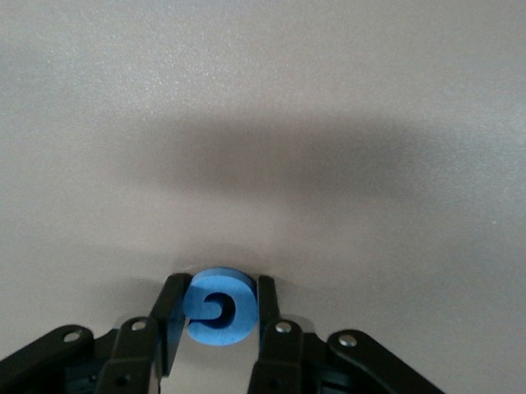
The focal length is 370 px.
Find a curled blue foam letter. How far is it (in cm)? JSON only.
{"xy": [219, 301], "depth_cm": 15.5}
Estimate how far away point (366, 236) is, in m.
0.155
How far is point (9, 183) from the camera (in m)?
0.156
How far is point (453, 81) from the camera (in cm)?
14.5
